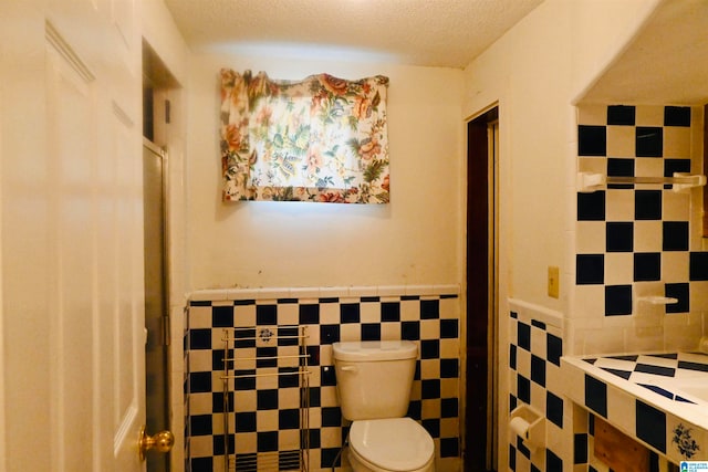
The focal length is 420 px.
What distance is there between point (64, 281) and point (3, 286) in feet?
0.55

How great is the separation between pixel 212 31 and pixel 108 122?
139cm

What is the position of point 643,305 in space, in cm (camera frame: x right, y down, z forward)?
(101, 24, 147)

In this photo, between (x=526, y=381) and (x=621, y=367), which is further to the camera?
(x=526, y=381)

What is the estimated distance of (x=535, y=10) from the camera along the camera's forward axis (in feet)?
5.47

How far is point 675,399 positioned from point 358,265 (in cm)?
145

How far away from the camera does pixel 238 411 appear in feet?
6.95

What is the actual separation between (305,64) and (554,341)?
1741 millimetres

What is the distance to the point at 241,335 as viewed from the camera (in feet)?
6.94

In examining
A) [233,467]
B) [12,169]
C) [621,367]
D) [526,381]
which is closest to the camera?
[12,169]

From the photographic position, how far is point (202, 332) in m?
2.09

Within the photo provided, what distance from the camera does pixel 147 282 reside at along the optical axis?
1725 millimetres

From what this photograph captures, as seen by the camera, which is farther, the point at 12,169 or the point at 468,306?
the point at 468,306

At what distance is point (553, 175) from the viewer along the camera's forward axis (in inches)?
60.8

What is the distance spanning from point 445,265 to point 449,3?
128cm

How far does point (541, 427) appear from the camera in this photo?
5.17 feet

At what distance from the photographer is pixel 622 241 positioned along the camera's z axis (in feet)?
4.79

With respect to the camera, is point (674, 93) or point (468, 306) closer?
point (674, 93)

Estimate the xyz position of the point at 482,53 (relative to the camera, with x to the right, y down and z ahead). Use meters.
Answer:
(0.65, -0.91, 2.10)

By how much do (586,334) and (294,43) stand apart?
69.7 inches

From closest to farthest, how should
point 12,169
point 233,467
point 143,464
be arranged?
point 12,169, point 143,464, point 233,467

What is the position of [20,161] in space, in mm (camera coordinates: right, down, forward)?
(-322, -72, 405)

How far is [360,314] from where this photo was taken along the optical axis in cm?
221
